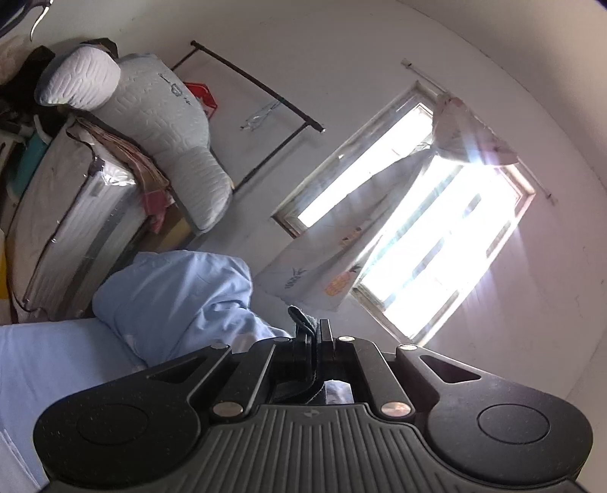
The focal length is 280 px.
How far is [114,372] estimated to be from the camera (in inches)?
17.94

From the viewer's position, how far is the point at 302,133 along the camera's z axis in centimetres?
126.1

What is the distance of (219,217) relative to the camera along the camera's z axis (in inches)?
32.61

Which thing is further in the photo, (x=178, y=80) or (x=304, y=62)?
(x=304, y=62)

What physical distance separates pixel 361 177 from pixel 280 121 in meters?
0.465

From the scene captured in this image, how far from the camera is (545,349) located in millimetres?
1078

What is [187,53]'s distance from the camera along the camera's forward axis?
3.853 ft

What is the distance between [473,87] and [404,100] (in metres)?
0.455

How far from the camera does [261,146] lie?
123.3cm

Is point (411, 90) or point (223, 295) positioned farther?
point (411, 90)

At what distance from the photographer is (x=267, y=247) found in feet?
4.063

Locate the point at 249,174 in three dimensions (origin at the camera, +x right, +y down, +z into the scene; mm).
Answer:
(-278, -370, 1181)

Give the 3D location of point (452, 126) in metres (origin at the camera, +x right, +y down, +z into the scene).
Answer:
(0.672, -0.645, 1.153)

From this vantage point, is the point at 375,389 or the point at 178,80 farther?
the point at 178,80

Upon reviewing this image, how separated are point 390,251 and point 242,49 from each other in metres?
1.419

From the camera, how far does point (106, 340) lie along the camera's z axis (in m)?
0.505

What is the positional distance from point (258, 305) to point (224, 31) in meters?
1.596
